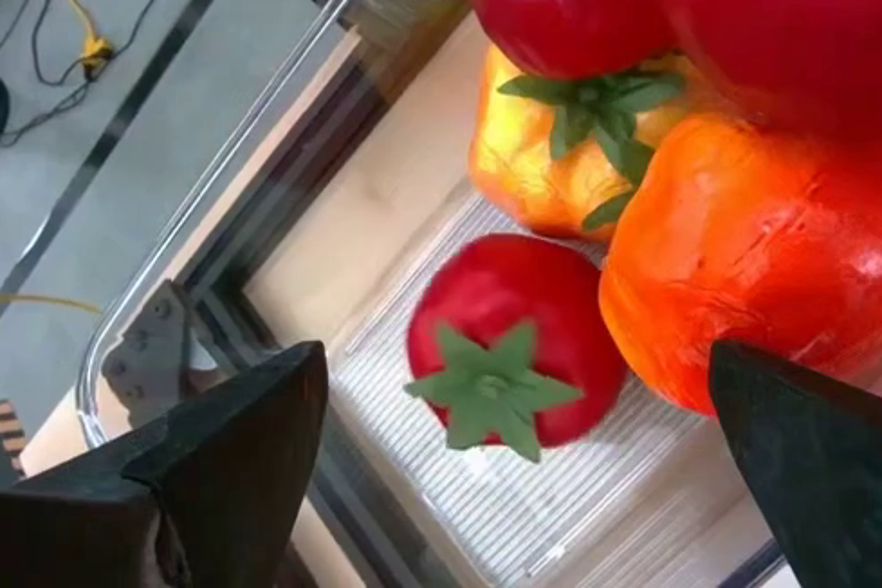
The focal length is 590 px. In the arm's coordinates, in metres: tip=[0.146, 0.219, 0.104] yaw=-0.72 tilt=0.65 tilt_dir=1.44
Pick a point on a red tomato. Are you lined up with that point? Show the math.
Red tomato: at (514, 282)
Spot straight below the gripper: (584, 373)
Offset right in the picture ≈ -0.017 m
Offset up in the picture ≈ 0.026 m
Picture right, in the arm's axes = (cos(yaw), sin(yaw)) = (cos(-0.72), sin(-0.72)) = (0.752, -0.659)
Picture up, in the arm's axes = (-sin(yaw), cos(yaw)) = (0.659, 0.752)
Move = offset right × picture right + offset up × picture up = -0.017 × (0.752, -0.659) + 0.026 × (0.659, 0.752) = (0.004, 0.031) m
New position = tip + move = (0.146, 0.219) + (0.004, 0.031) = (0.150, 0.250) m
Distance to move = √(0.004² + 0.031²) = 0.031 m
Lined up (within 0.02 m)? 0.031 ≥ 0.02, so no
